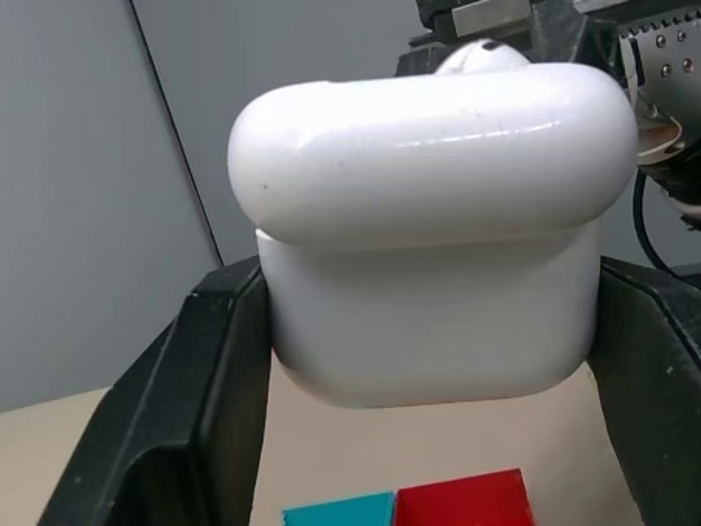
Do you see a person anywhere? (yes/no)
No

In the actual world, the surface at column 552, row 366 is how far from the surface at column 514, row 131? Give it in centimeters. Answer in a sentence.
I'd say 3.9 cm.

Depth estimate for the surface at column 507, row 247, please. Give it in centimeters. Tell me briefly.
About 8.3 cm.

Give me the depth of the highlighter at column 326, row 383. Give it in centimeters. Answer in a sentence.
I can't find the highlighter in this picture.

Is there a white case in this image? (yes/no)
Yes

